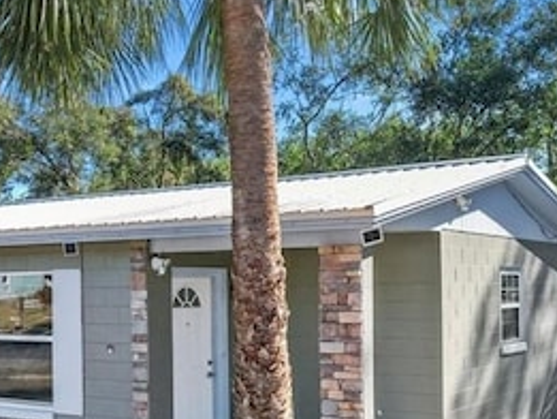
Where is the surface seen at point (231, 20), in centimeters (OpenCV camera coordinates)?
(-31, -126, 580)

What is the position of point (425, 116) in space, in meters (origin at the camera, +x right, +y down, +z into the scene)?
(3.57, -2.22, 20.42)

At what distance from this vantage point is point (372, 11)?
7.46 meters

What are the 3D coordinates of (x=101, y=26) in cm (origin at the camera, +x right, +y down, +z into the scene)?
(-130, -134, 641)

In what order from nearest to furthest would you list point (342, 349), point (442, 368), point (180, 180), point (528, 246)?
point (342, 349)
point (442, 368)
point (528, 246)
point (180, 180)

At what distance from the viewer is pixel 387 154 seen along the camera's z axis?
2103 centimetres

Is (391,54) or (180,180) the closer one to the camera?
(391,54)

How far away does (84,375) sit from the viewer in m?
8.59

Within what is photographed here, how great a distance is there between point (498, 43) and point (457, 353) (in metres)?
12.9

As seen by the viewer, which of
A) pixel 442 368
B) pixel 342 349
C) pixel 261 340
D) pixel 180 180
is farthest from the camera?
pixel 180 180

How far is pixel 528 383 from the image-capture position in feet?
33.2

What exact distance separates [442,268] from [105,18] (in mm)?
3938

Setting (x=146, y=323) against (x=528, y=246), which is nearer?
(x=146, y=323)

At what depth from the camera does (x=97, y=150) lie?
1002 inches

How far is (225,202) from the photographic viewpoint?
925 centimetres

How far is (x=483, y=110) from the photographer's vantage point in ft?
64.0

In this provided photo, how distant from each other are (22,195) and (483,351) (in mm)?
19874

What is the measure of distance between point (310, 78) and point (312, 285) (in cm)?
1529

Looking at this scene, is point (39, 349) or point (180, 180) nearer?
point (39, 349)

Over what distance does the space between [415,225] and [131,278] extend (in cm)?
279

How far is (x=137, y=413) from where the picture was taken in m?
8.16

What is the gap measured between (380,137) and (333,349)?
597 inches

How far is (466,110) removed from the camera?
19651mm
